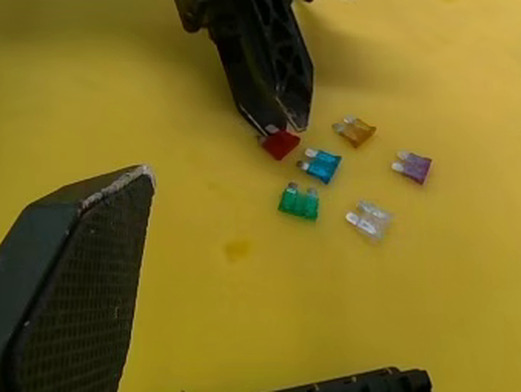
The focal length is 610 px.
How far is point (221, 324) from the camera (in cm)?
23.3
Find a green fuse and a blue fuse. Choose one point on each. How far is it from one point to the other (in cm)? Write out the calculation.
Green fuse: pixel (298, 204), depth ≈ 27.7 cm
Blue fuse: pixel (322, 165), depth ≈ 29.6 cm
Offset in the image plane ≈ 2.0 cm
Depth offset = 29.6 - 27.7 = 1.9 cm
Straight-line distance = sqrt(offset in the image plane^2 + depth offset^2) = sqrt(2.0^2 + 1.9^2) = 2.8 cm
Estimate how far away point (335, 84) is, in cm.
34.6
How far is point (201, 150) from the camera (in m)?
0.289
